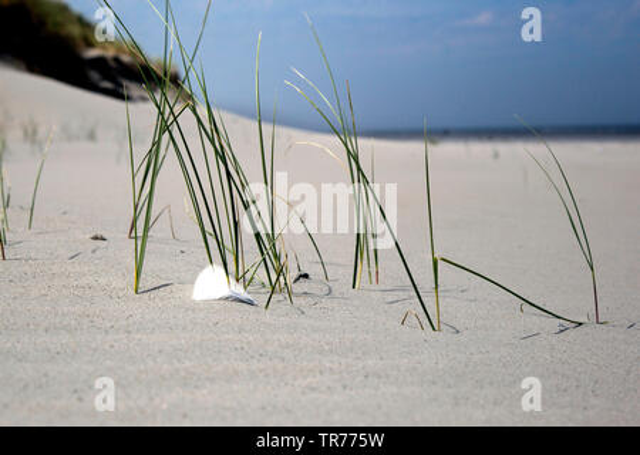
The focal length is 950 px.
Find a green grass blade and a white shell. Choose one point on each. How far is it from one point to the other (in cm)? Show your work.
Green grass blade: pixel (507, 290), depth ~ 96.4 cm
White shell: pixel (218, 286), depth ~ 99.6 cm
Offset across the image ~ 29.6 cm
Depth offset = 99.6 - 96.4 = 3.2 cm
Straight-line distance = sqrt(offset across the image**2 + depth offset**2) = sqrt(29.6**2 + 3.2**2) = 29.8 cm
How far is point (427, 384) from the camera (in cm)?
86.8
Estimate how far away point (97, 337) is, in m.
0.907
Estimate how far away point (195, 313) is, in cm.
96.3
